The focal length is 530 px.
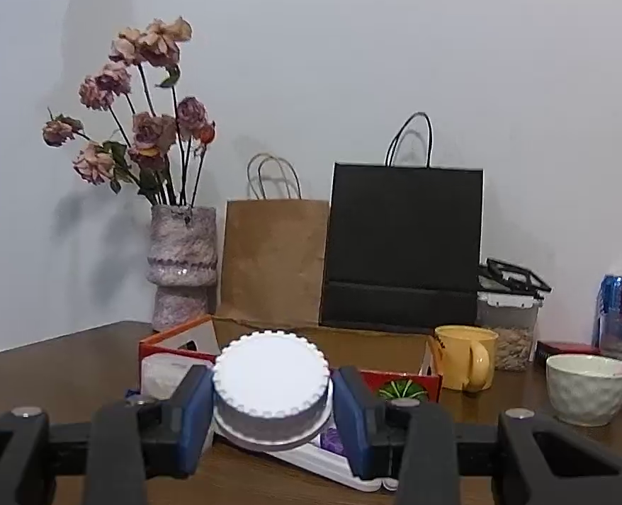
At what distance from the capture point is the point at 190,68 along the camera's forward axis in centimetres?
105.0

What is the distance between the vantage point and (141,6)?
3.533ft

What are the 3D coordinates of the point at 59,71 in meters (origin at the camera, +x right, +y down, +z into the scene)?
(-0.609, -0.445, 1.133)

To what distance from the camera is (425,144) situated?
3.093ft

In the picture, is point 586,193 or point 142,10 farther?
point 142,10

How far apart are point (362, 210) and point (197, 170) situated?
1.220 ft

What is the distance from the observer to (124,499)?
0.062 m

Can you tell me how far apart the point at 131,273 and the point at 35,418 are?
3.492 ft

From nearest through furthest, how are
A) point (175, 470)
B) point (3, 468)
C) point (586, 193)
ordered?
point (3, 468), point (175, 470), point (586, 193)

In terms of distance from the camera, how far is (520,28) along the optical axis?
89.2cm

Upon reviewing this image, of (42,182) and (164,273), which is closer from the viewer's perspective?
(164,273)

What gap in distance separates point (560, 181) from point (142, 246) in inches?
33.39

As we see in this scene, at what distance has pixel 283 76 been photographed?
1002 millimetres

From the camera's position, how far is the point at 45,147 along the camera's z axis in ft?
3.752

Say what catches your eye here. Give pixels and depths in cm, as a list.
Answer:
- white ribbed-lid jar (270,392): 13.5 cm
- yellow mug (467,355): 69.2 cm

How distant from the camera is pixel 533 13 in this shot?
88.4cm

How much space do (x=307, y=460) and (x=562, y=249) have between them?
68.1 centimetres

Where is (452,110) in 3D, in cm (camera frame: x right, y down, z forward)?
(26.3, -26.2, 93.0)
